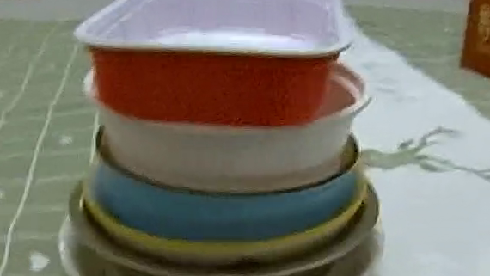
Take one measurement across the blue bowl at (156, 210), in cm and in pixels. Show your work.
True size ≈ 13.4 cm
Edge pixels: (87, 185), (353, 201)
Size in pixels = √((353 − 87)² + (201 − 185)²) = 266 px
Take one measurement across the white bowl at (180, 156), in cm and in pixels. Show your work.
True size ≈ 11.7 cm
Edge pixels: (104, 136), (352, 125)
Size in pixels = √((352 − 104)² + (136 − 125)²) = 248 px
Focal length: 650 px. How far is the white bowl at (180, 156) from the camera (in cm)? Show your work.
Distance from the camera = focal length × true size ÷ size in pixels = 650 × 11.7 ÷ 248 = 30.7 cm
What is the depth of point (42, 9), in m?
1.191
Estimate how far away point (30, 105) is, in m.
0.648
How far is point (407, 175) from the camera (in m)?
0.505
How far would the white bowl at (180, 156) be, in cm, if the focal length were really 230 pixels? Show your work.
Distance from the camera = focal length × true size ÷ size in pixels = 230 × 11.7 ÷ 248 = 10.9 cm
